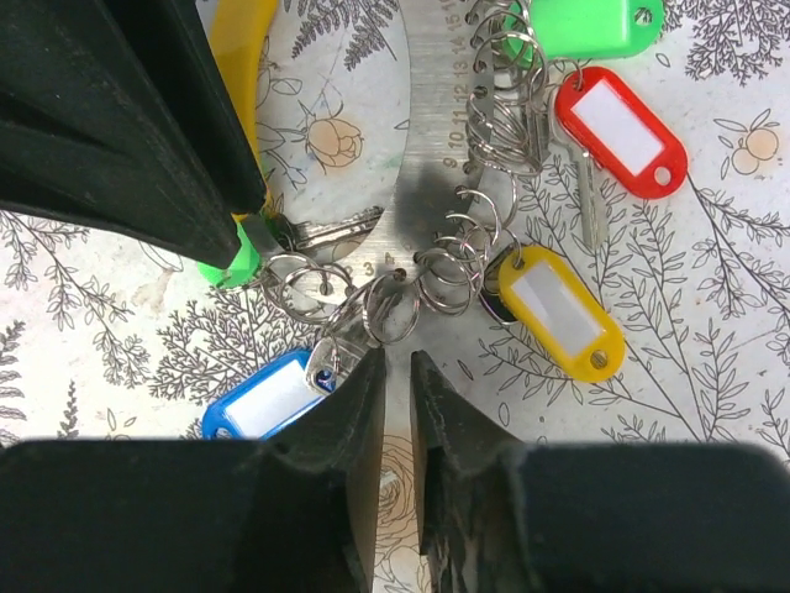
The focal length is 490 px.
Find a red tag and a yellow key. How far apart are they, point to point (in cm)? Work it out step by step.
Red tag: pixel (599, 110), depth ~ 15.1 cm
Yellow key: pixel (541, 290), depth ~ 15.1 cm
Gap across the image ~ 6.0 cm
Depth gap = 15.1 - 15.1 = 0.0 cm
Distance = sqrt(gap across the image**2 + depth gap**2) = sqrt(6.0**2 + 0.0**2) = 6.0 cm
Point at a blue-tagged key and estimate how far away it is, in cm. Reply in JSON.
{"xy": [275, 395], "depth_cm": 15.8}
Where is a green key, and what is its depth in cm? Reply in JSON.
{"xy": [577, 30], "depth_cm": 14.8}
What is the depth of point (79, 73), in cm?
9.0
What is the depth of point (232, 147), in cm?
13.0
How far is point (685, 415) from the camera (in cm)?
15.1
